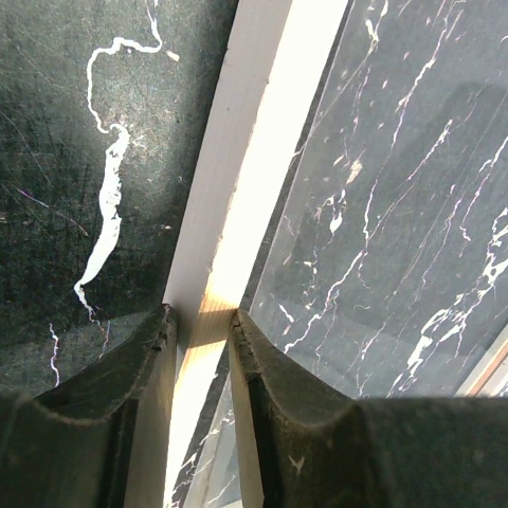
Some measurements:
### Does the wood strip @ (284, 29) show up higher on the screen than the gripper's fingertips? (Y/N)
Y.

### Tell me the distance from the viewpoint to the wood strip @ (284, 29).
4.2 inches.

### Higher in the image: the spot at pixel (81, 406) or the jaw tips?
The jaw tips.

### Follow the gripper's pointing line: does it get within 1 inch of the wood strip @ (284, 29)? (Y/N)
N.

